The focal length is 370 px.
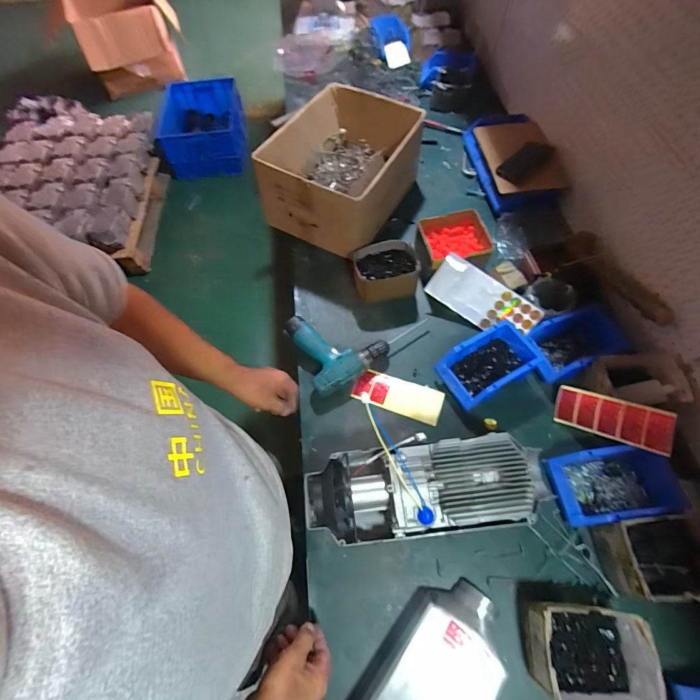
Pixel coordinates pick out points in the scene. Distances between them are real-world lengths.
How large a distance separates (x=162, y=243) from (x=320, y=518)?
1.830 meters

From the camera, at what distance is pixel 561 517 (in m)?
0.675

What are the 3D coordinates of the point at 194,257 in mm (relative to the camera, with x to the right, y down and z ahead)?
(-769, -457, 1833)

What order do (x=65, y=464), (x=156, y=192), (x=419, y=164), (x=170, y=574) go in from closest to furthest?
(x=65, y=464) < (x=170, y=574) < (x=419, y=164) < (x=156, y=192)

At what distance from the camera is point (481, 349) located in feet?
2.671

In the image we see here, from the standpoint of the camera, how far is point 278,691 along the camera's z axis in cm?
44.1

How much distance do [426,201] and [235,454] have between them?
0.979 meters

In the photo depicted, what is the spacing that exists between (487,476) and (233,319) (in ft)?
4.732

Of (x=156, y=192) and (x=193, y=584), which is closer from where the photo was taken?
(x=193, y=584)

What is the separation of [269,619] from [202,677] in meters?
0.159

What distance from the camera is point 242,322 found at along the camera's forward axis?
5.725 ft

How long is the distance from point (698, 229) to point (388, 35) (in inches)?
56.87

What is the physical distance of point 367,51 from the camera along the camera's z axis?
4.436ft

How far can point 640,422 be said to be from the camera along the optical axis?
0.643 m

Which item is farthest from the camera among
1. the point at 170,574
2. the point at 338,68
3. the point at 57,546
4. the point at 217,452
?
the point at 338,68

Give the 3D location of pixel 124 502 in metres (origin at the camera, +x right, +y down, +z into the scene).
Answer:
(-0.120, 0.081, 0.198)

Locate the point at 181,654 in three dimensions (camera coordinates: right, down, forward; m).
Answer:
(-0.095, 0.171, 0.209)

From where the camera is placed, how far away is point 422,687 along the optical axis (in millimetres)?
526

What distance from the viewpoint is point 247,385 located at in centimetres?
58.5

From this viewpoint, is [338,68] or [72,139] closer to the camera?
[338,68]

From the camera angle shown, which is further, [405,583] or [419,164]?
[419,164]

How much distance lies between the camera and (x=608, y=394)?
0.693 metres

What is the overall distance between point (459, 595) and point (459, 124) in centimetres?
130.0
